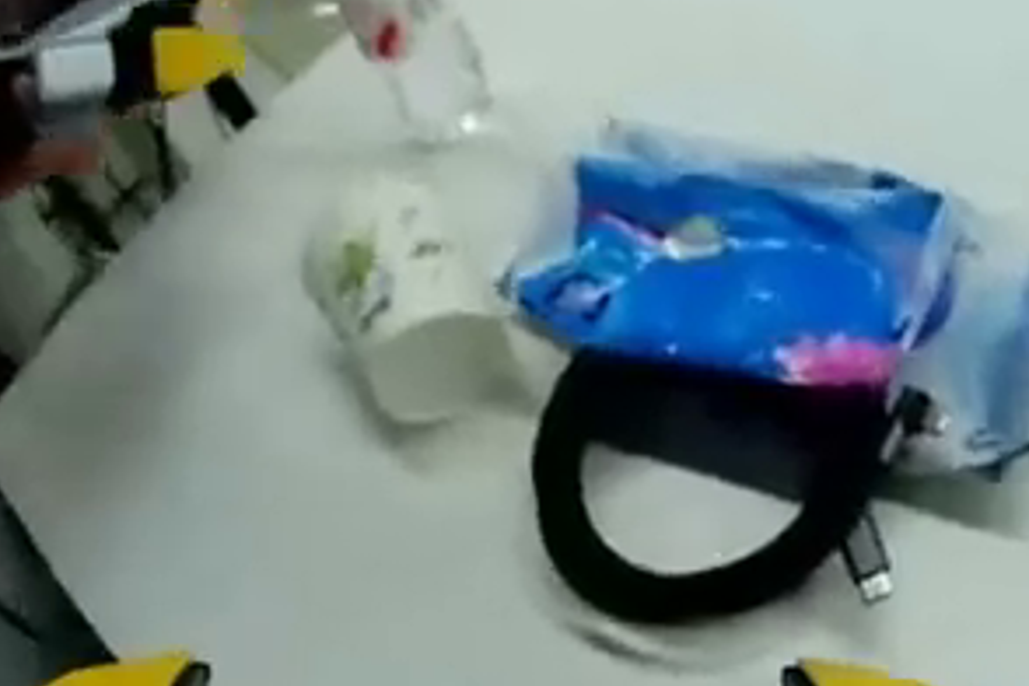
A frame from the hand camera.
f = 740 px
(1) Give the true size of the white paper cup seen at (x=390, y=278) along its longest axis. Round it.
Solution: 10 cm
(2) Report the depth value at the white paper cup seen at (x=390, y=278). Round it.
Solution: 27 cm
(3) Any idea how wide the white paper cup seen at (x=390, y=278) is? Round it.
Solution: 5 cm
